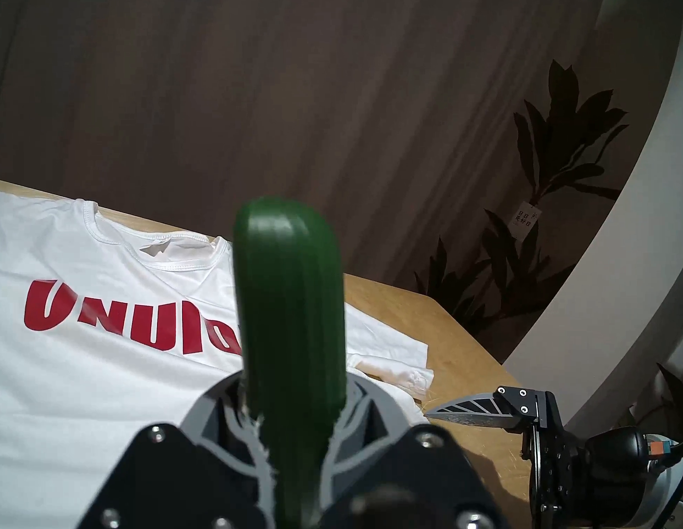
Input: What depth does the camera see the point at (257, 408) at?
a: 39 millimeters
b: 84 millimeters
Output: b: 84 millimeters
Input: If you stretched a string from the point at (257, 408) straight to the point at (476, 152), how long would it be?
a: 734 millimeters
b: 1448 millimeters
Output: b: 1448 millimeters
Input: Please tell me the depth of the point at (561, 198) as seen from the camera.
a: 3349 millimeters
b: 1999 millimeters
c: 1194 millimeters
Output: c: 1194 millimeters
Input: What depth does the camera see the point at (476, 152) at?
a: 1335 millimeters
b: 680 millimeters
c: 347 millimeters
Output: a: 1335 millimeters
Input: farther from camera: the point at (532, 93) or the point at (15, 451)?
a: the point at (532, 93)
b: the point at (15, 451)
Output: a: the point at (532, 93)
